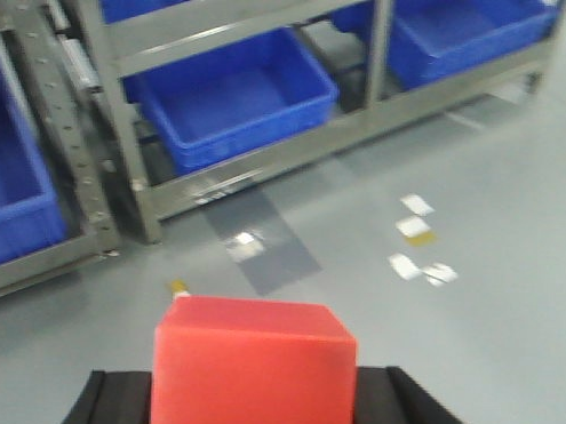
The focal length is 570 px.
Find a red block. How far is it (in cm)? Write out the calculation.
Pixel: (256, 376)
Edge pixels: (152, 406), (351, 418)
Size in the image = sqrt((351 - 152)**2 + (418 - 406)**2) = 199 px
True size ~ 3.4 cm
Depth = focal length * true size / size in the image = 570 * 3.4 / 199 = 9.7 cm
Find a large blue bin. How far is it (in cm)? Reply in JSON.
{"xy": [225, 102], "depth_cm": 145.1}
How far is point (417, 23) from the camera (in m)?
1.91
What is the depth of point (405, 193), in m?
1.37
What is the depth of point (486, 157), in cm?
145.5
